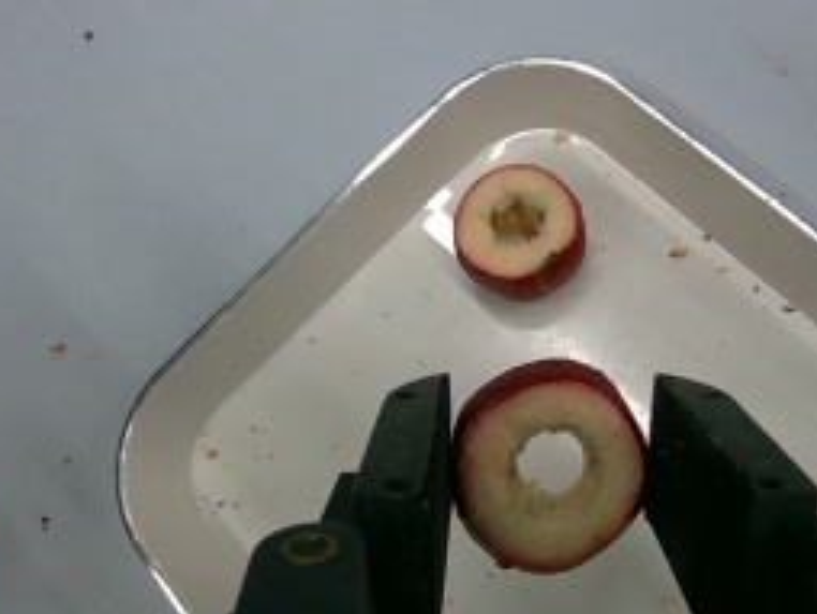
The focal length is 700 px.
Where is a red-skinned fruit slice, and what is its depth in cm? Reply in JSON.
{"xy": [541, 532], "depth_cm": 8.3}
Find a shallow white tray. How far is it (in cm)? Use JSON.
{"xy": [715, 297], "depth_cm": 15.8}
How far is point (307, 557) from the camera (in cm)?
6.6
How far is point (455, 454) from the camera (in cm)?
8.8
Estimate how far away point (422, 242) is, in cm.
17.5
